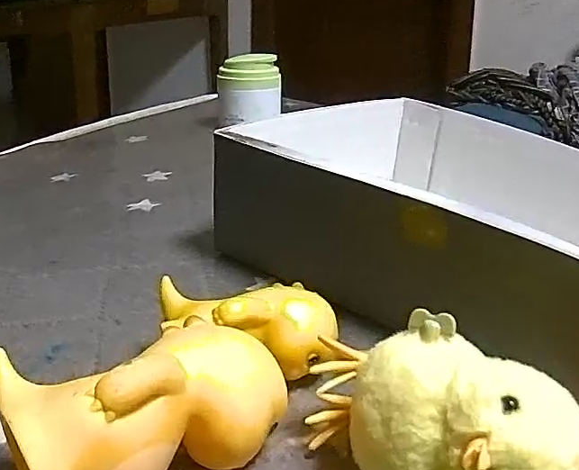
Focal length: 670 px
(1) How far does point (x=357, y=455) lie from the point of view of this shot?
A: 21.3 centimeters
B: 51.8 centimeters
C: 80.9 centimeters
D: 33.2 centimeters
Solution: A
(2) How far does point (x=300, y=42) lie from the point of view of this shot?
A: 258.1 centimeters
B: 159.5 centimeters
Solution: A
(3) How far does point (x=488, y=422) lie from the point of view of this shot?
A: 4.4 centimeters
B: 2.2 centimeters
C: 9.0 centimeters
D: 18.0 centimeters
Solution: D
